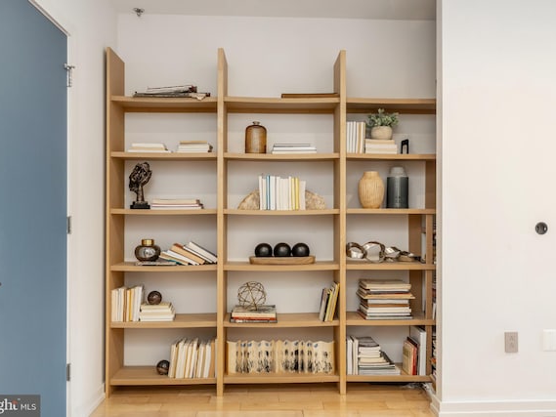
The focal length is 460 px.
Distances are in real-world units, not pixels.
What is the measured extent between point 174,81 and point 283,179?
111cm

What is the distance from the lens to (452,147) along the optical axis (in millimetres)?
2827

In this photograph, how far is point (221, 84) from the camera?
3.07m

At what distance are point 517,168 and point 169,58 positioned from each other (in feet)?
8.18

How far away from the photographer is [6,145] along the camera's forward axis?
6.37ft

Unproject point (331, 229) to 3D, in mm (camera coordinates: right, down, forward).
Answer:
(399, 159, 3434)

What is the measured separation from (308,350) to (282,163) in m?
1.33

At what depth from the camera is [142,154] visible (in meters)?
3.09

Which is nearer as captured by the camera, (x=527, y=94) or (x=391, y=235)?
(x=527, y=94)

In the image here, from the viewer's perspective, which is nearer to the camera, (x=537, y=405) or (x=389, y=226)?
(x=537, y=405)

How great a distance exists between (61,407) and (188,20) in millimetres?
2661

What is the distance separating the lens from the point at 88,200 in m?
2.81

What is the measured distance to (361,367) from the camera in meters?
3.12

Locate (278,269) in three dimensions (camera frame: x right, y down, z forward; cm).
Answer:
(0, 40, 309)

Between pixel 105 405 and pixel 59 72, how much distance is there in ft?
6.65

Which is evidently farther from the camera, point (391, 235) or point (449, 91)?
point (391, 235)

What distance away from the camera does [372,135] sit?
10.6ft

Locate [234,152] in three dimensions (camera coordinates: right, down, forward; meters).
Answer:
(-0.31, -0.39, 3.25)

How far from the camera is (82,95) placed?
2.71 metres

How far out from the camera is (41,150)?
2.23 meters

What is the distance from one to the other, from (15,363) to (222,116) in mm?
1831
